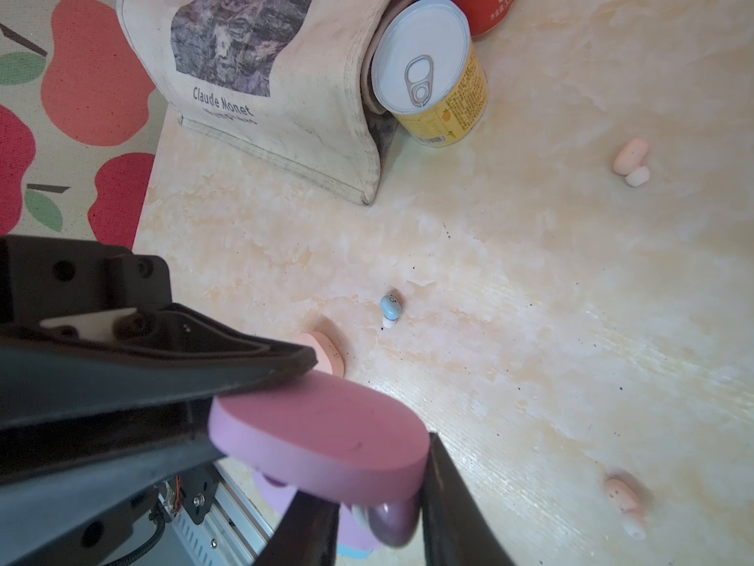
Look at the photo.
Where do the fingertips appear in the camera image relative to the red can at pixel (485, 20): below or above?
below

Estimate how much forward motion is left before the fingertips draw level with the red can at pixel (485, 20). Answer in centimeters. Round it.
24

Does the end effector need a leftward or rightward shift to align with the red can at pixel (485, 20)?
right

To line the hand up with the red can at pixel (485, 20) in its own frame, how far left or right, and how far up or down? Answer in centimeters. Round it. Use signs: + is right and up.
(8, 14)

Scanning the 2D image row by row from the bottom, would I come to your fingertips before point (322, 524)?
no

